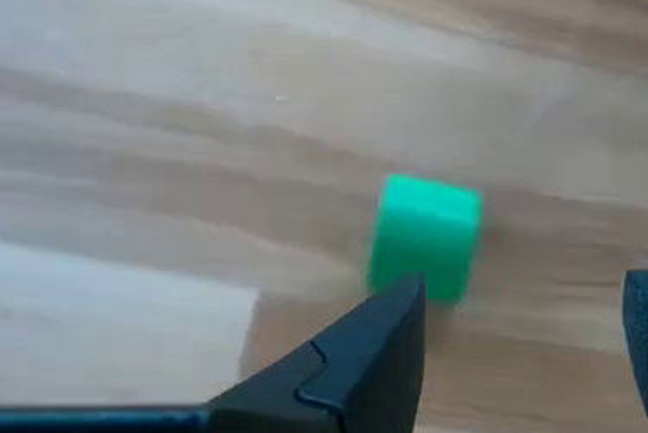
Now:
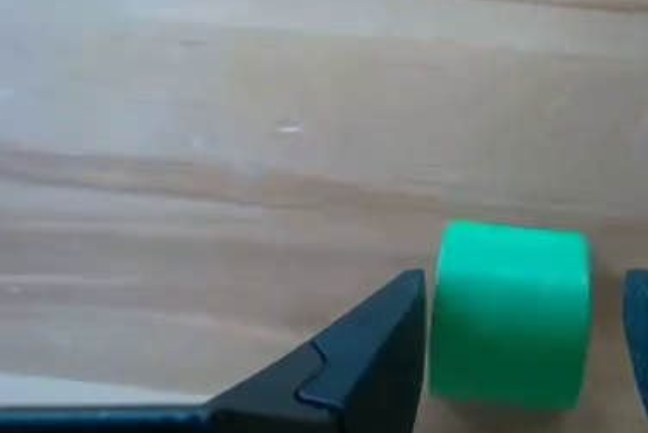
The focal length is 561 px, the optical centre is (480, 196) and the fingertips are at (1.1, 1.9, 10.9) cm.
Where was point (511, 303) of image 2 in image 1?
[427, 226]
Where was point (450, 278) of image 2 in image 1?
[388, 212]
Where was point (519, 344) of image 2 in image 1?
[430, 252]
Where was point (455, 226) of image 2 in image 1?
[394, 179]
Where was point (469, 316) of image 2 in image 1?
[400, 231]
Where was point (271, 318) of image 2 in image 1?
[256, 228]
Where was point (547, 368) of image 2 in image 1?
[444, 274]
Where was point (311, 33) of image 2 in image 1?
[299, 30]
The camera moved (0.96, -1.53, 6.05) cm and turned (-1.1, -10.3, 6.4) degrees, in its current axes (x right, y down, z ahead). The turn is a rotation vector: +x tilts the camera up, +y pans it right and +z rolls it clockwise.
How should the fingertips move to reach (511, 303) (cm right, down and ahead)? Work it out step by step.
In image 1: (427, 226)
Lens distortion: small
With the camera's turn undone = (427, 226) rotated by (1.1, 10.3, -6.4) degrees = (531, 215)
Shift in y = 215 - 303 = -88 px
Pixels from centre = 215 - 196 = 19 px
Depth = (focal length * move down - pixels from centre * move ahead) / shift = (561 * (-1.53) - 19 * 6.05) / (-88) = (-858.33 - 114.95) / (-88) = -973.28 / (-88) = 11.1 cm
Right of the camera = (x - centre x) * depth / focal length = (511 - 480) * 11.1 / 561 = 0.6 cm
Down from the camera = (y - centre y) * depth / focal length = (303 - 196) * 11.1 / 561 = 2.1 cm
From the fingertips = (right, down, depth) - fingertips = (0.6, 2.1, 11.1) - (1.1, 1.9, 10.9) = (-0.5, 0.2, 0.2) cm
Between the fingers? yes
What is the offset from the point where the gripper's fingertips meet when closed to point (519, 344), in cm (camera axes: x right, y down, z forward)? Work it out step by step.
In image 1: (430, 252)
Lens distortion: small
With the camera's turn undone = (430, 252) rotated by (1.1, 10.3, -6.4) degrees = (537, 241)
Shift in y = 241 - 344 = -103 px
Pixels from centre = 241 - 196 = 45 px
Depth = (focal length * move down - pixels from centre * move ahead) / shift = (561 * (-1.53) - 45 * 6.05) / (-103) = (-858.33 - 272.25) / (-103) = -1130.58 / (-103) = 11.0 cm
Right of the camera = (x - centre x) * depth / focal length = (519 - 480) * 11.0 / 561 = 0.8 cm
Down from the camera = (y - centre y) * depth / focal length = (344 - 196) * 11.0 / 561 = 2.9 cm
From the fingertips = (right, down, depth) - fingertips = (0.8, 2.9, 11.0) - (1.1, 1.9, 10.9) = (-0.3, 1.0, 0.1) cm
Between the fingers? maybe
